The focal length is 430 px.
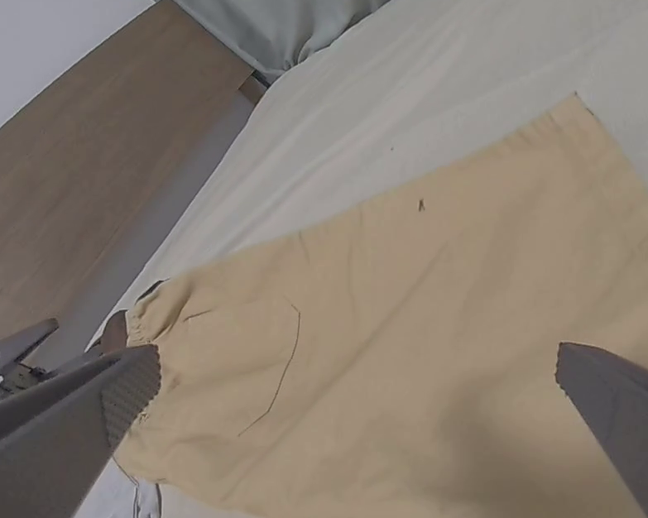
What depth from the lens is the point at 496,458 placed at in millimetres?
176

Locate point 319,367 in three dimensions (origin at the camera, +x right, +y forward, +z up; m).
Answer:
(-0.004, 0.308, -0.076)

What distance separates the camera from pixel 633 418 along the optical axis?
0.225 ft

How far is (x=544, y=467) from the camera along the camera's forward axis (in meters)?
0.160

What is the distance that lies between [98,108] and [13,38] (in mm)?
342

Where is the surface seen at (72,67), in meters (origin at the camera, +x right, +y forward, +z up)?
(-0.699, 0.993, 0.476)

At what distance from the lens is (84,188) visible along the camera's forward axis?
3.219ft

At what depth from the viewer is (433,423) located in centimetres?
20.6

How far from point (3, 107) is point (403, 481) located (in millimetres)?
1218

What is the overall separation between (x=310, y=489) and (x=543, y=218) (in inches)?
7.87

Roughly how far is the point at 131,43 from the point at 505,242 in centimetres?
124.7

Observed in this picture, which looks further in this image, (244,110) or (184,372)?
(244,110)

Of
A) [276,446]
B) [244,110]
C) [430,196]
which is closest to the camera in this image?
[276,446]

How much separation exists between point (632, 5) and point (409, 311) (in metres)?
0.316

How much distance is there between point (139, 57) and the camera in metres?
1.112

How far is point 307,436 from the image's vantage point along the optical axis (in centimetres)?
25.2

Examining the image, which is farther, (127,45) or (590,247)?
(127,45)

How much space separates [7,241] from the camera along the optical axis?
2.821ft

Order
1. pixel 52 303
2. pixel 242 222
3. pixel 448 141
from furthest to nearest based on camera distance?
pixel 52 303 > pixel 242 222 > pixel 448 141

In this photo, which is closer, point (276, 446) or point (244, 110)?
point (276, 446)

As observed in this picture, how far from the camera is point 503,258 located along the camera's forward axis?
24.9cm

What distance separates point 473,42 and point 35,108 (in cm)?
104.1

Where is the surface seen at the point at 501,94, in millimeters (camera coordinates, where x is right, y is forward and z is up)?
(165, 353, 145)
